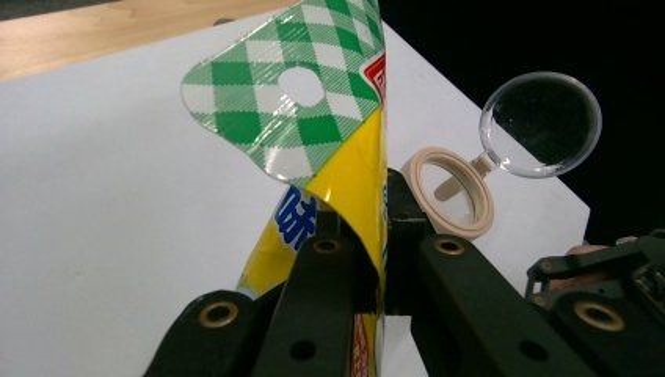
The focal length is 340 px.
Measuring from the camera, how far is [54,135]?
0.255 metres

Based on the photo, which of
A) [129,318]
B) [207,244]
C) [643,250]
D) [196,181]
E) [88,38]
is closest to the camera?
[643,250]

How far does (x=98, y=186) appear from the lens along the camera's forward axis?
24.9 centimetres

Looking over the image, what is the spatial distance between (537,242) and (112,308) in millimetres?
442

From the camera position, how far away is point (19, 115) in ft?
0.827

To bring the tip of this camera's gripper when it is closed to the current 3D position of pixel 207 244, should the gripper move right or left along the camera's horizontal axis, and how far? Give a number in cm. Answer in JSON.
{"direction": "left", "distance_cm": 10.5}

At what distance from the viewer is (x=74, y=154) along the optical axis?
0.253 m

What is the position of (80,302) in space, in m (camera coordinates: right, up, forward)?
(-0.157, -0.071, 0.211)

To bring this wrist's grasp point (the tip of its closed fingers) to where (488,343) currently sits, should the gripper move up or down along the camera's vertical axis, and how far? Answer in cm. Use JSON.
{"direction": "down", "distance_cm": 2.1}

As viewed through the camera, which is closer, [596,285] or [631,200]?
[596,285]

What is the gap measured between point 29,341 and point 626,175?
1369 millimetres

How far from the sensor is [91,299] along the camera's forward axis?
0.700 ft

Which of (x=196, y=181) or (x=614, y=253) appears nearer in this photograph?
(x=614, y=253)

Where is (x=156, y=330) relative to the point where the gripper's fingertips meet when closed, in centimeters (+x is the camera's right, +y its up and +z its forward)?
(-12.4, -9.0, 10.7)

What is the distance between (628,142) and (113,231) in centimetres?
122.4

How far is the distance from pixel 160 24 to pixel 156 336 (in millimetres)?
338

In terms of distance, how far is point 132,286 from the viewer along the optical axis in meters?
0.226

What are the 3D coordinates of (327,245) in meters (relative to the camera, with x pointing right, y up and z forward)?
(-0.001, -0.013, 0.079)

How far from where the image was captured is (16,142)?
24.2cm

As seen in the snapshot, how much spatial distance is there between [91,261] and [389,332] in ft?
0.743

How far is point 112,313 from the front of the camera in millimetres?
214

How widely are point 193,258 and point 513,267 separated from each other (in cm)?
33.5

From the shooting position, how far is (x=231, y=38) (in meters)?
0.386

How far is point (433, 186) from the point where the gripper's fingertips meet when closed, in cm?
22.5

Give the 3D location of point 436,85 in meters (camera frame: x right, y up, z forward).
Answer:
(0.157, 0.155, 0.512)

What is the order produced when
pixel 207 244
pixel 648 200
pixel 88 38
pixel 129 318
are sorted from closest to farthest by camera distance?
pixel 129 318, pixel 207 244, pixel 88 38, pixel 648 200
